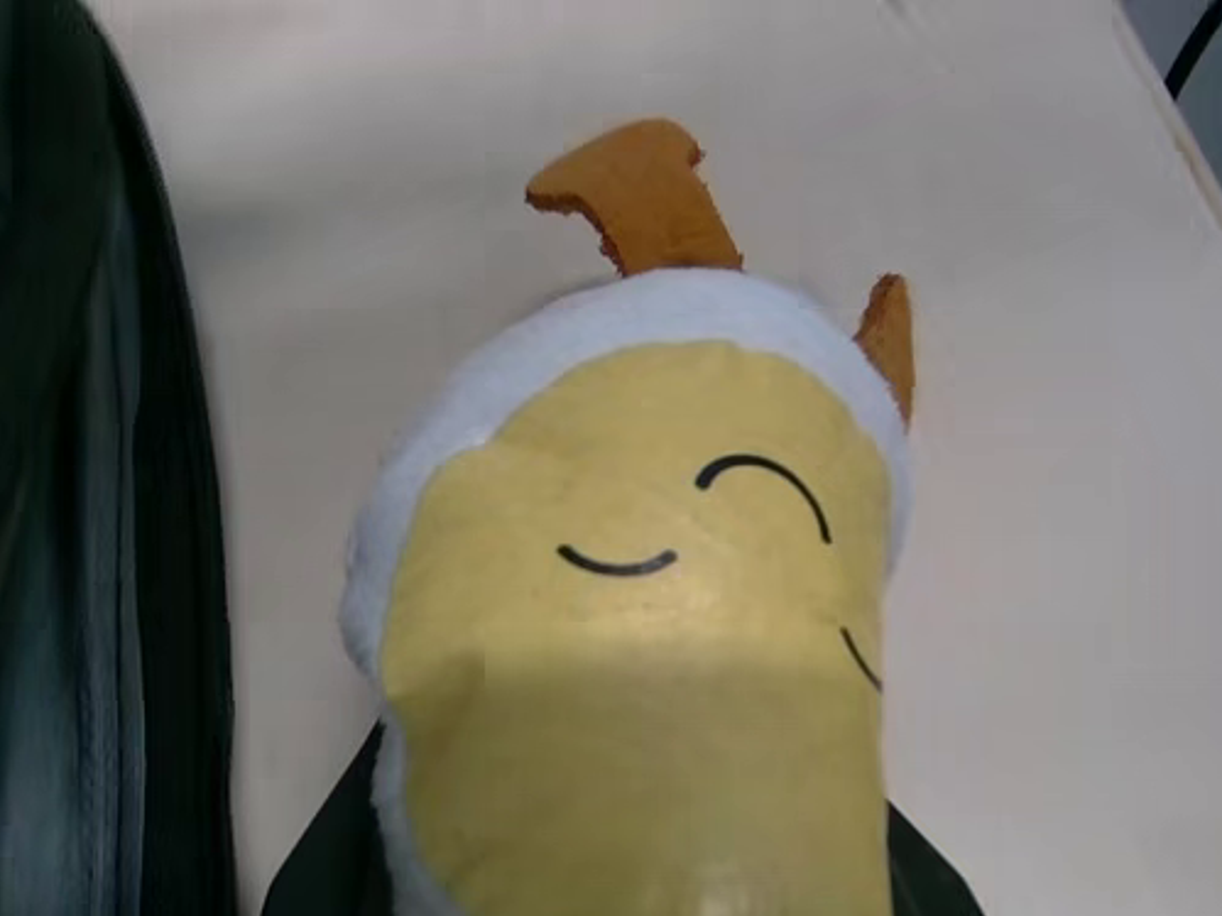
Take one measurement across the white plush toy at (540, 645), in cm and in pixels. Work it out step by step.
Real size ~ 4.0 cm
Edges: (347, 640), (879, 656)
Apparent size = sqrt((879 - 347)**2 + (656 - 640)**2) = 532 px
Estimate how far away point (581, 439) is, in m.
0.07
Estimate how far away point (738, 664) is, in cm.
6.2
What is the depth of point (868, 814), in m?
0.07
